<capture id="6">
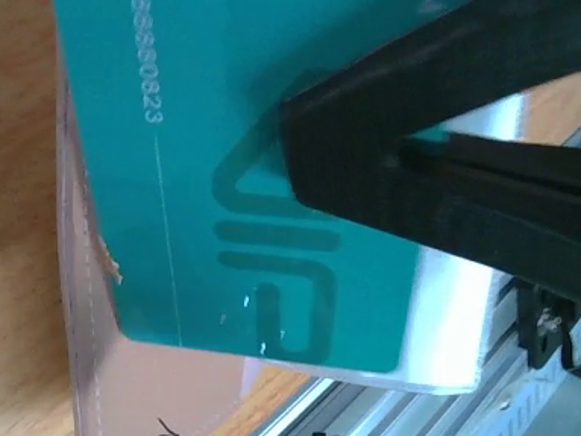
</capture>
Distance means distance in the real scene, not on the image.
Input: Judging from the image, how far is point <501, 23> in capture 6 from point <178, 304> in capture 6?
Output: 2.6 inches
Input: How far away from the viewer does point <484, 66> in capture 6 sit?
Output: 2.6 inches
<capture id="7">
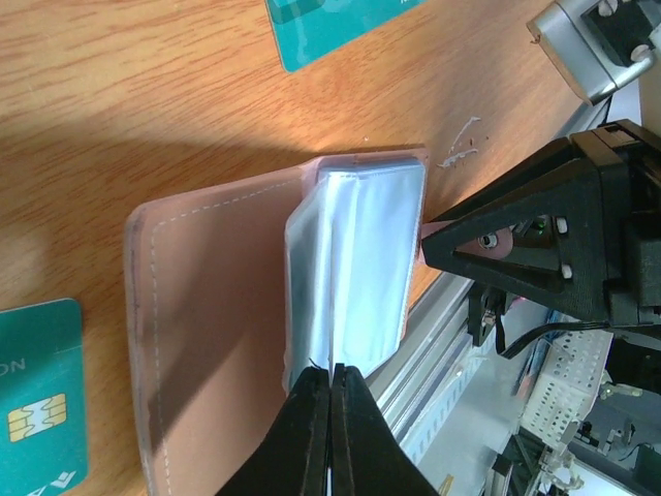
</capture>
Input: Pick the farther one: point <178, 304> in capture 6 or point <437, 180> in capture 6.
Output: point <178, 304> in capture 6
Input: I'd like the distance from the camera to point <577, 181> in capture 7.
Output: 5.8 inches
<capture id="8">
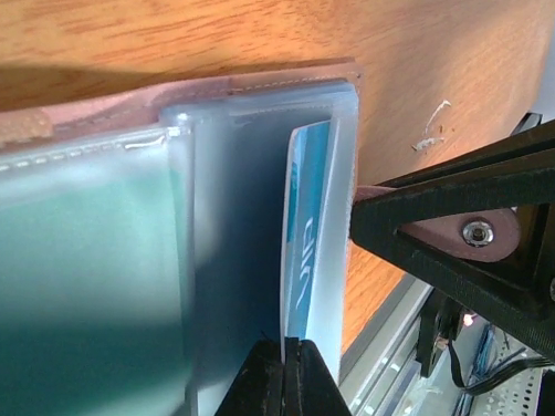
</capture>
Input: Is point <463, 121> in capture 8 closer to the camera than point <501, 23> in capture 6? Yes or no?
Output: no
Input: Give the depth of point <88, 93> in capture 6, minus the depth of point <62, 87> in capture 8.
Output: 0.9 inches
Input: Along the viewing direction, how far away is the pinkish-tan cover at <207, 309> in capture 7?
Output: 4.5 inches
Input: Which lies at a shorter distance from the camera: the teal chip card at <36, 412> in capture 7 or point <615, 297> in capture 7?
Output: the teal chip card at <36, 412> in capture 7
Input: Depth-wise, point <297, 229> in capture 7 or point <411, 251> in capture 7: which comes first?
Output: point <297, 229> in capture 7
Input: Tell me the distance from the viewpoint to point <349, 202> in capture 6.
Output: 3.2 inches
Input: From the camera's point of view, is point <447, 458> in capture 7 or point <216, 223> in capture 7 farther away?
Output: point <447, 458> in capture 7
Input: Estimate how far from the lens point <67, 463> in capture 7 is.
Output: 4.0 inches
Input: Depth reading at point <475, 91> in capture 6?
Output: 2.7 inches
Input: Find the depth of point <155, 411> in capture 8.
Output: 3.5 inches
